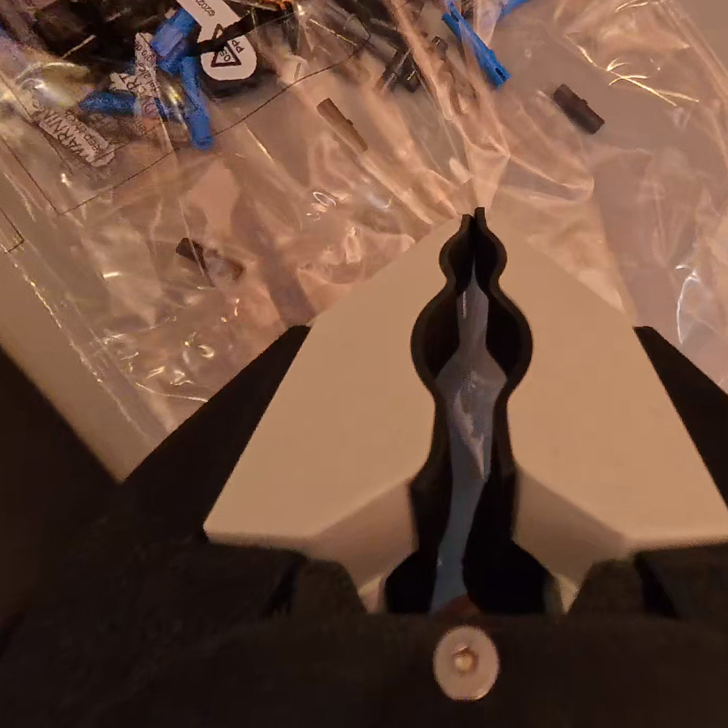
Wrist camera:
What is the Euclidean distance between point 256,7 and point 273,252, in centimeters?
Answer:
approx 6.7 cm
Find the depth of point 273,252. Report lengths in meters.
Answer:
It's 0.156 m away.
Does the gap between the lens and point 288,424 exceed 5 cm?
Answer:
yes
